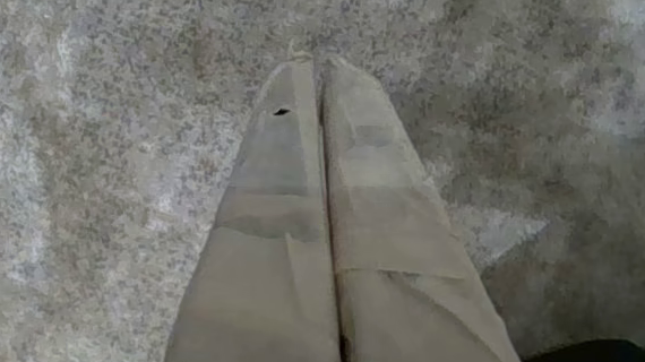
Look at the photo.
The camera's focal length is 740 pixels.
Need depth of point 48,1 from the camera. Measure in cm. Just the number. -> 45.5
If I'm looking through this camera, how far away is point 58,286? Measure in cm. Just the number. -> 52.1
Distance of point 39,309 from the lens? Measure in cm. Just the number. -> 52.6
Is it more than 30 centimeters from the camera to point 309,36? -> Yes.
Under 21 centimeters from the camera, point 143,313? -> No.
